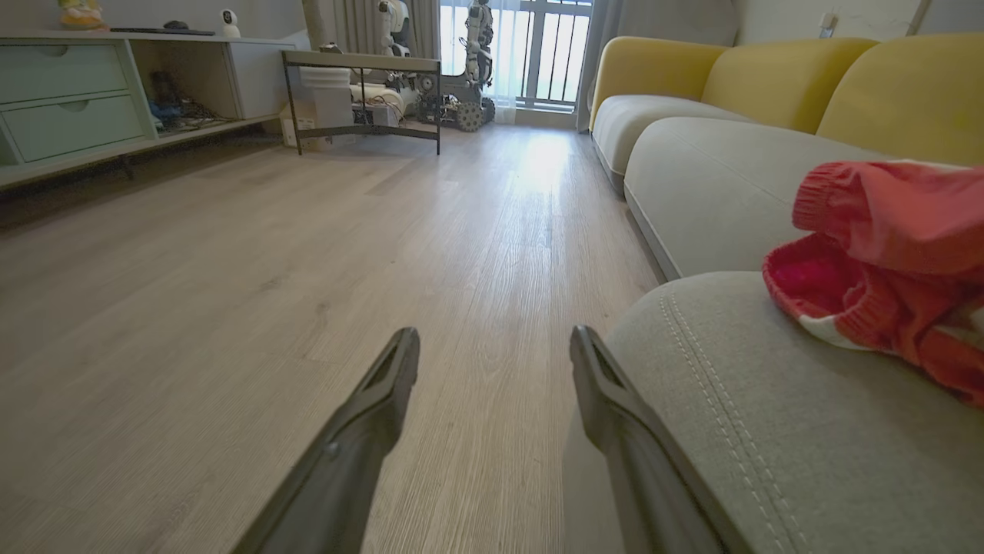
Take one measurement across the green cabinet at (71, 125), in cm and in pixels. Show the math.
True span ~ 14.6 cm
Edges: (67, 102), (77, 152)
Span in the image = sqrt((77 - 67)**2 + (152 - 102)**2) = 51 px
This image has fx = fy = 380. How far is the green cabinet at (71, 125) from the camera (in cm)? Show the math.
Depth = focal length * true span / span in the image = 380 * 14.6 / 51 = 108.8 cm
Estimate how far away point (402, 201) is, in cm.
143.6
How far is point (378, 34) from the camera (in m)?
2.915
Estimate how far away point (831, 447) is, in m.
0.154
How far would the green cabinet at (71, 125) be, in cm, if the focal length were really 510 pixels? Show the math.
Depth = focal length * true span / span in the image = 510 * 14.6 / 51 = 146.0 cm
